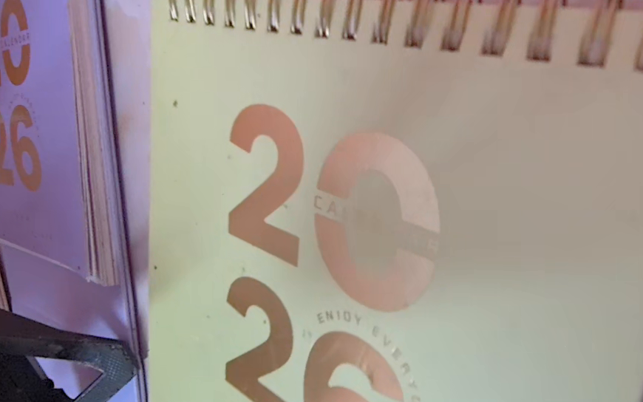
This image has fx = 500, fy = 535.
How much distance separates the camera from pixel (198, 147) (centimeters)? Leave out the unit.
15.1
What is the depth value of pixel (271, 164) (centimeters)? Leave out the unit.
13.0
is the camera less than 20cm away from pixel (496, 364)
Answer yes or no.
Yes
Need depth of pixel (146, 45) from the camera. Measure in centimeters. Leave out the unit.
19.3
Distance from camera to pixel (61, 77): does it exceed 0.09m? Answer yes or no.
Yes
